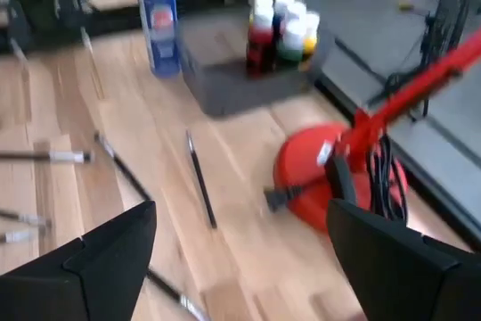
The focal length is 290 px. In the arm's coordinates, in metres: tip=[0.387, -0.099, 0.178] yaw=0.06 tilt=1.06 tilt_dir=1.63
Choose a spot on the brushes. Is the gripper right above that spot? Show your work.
Brushes: pixel (204, 191)
Spot straight below the gripper: (233, 319)
Error right in the image ≈ -0.030 m
Error up in the image ≈ 0.128 m
Image right, in the arm's axes = (cos(yaw), sin(yaw)) = (cos(0.06), sin(0.06)) = (0.998, 0.060)
Image up, in the arm's axes = (-sin(yaw), cos(yaw)) = (-0.060, 0.998)
Move = error right · image right + error up · image up = -0.030 · (0.998, 0.060) + 0.128 · (-0.060, 0.998) = (-0.038, 0.126) m
Target = tip + move = (0.387, -0.099) + (-0.038, 0.126) = (0.349, 0.027) m
Length of the move = √((-0.038)² + 0.126²) = 0.132 m
Lined up (within 0.02 m)? 0.132 ≥ 0.02, so no
